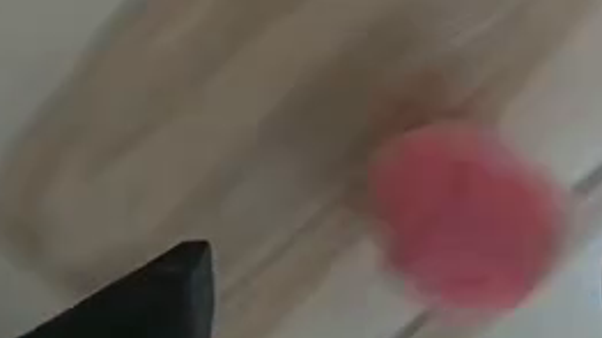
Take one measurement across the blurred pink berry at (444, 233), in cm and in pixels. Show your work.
Actual span: about 2.8 cm
Endpoints: (404, 280), (515, 151)
Span in pixels = sqrt((515 - 404)^2 + (280 - 151)^2) = 170 px
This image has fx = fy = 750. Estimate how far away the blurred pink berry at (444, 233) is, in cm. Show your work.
Distance from the camera = focal length * actual span / span in pixels = 750 * 2.8 / 170 = 12.4 cm
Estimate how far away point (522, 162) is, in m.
0.13
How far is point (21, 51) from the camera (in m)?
0.11
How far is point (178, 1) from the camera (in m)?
0.11
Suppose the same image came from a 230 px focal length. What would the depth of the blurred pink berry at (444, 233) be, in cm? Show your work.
Distance from the camera = focal length * actual span / span in pixels = 230 * 2.8 / 170 = 3.8 cm
